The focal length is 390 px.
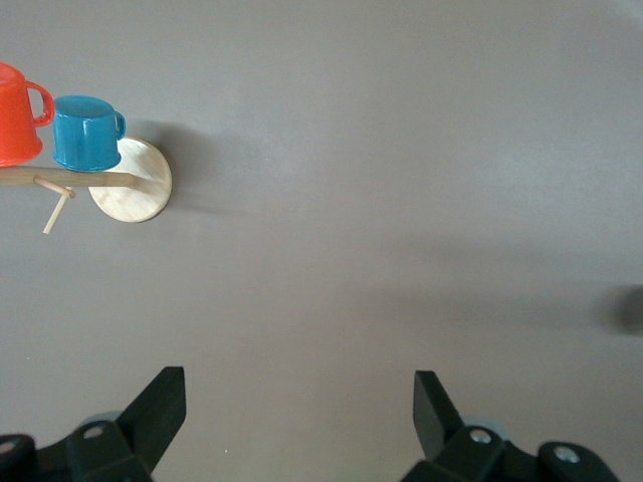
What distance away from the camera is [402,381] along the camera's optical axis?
64.0cm

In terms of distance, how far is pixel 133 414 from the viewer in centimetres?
11.7

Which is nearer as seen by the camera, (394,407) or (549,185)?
(549,185)

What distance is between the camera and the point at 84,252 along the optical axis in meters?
0.633

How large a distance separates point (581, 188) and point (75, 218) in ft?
2.609

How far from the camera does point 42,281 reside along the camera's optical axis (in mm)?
642

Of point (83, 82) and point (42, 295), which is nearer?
point (83, 82)

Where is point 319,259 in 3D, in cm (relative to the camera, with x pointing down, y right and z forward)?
(2.3, -0.7, 61.8)

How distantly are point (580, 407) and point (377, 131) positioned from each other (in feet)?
1.826

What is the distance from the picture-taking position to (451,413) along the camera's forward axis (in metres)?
0.120

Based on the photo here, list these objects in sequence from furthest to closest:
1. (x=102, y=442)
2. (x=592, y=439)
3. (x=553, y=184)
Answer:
(x=592, y=439) → (x=553, y=184) → (x=102, y=442)

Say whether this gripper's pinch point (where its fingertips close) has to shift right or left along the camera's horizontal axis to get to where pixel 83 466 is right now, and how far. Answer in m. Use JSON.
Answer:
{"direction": "left", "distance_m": 0.049}

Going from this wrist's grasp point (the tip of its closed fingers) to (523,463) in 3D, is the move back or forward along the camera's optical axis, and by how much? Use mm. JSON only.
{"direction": "back", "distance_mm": 61}

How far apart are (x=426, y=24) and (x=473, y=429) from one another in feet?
1.948

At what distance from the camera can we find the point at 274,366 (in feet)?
2.118

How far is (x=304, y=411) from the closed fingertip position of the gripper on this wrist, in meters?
0.536

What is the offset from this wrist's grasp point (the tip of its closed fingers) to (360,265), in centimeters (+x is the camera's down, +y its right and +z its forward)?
(-3.0, 6.6, 45.3)

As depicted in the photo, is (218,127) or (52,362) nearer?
(218,127)

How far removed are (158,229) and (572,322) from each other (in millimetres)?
678

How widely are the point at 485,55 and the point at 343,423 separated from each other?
621 millimetres

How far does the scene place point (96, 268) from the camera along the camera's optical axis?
63.6 centimetres

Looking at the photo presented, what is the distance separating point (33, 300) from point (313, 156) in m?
0.527

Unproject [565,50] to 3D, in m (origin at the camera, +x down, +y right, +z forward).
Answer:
(-0.284, 0.350, 0.562)

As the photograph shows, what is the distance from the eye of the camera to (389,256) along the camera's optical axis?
0.613m

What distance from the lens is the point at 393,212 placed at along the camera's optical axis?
0.604 metres

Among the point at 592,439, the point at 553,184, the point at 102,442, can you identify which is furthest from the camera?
the point at 592,439

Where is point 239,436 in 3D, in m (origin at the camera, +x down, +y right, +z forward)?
(0.329, -0.146, 0.665)
